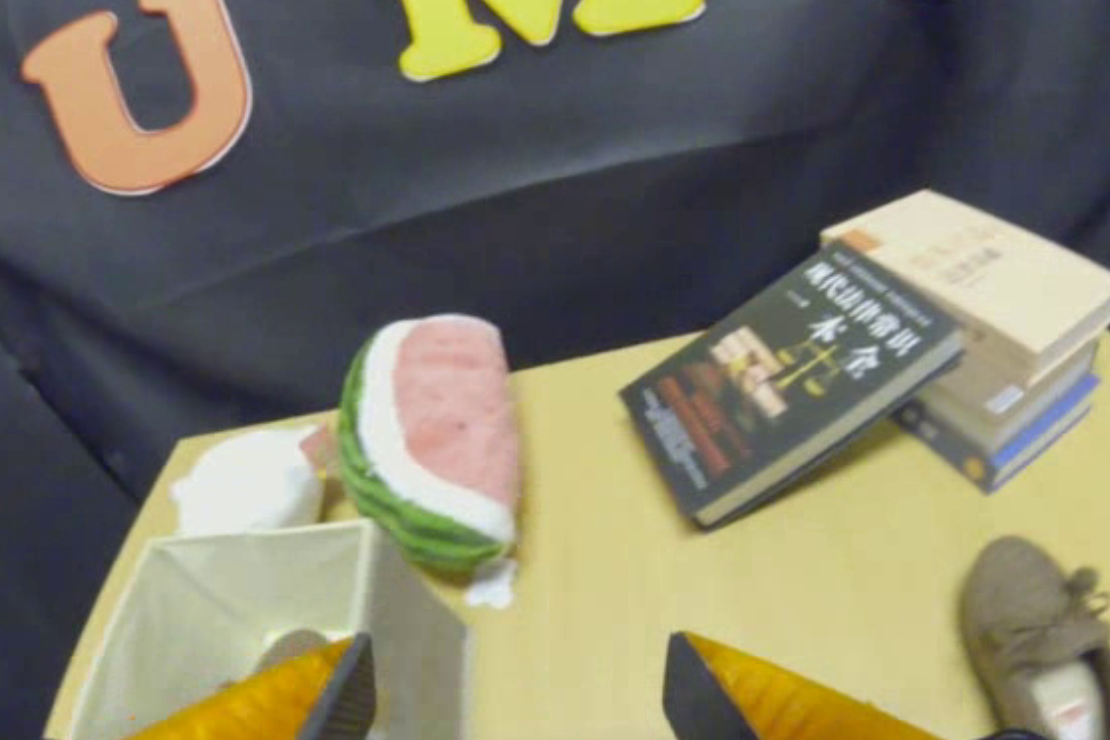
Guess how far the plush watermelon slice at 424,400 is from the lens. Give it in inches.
20.1 in.
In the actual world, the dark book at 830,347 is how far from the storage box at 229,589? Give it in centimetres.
52.4 cm.
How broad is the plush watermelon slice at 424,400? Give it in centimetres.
14.6 cm.
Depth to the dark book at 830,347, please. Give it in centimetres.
47.9 cm.
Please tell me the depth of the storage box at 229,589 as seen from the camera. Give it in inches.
16.8 in.
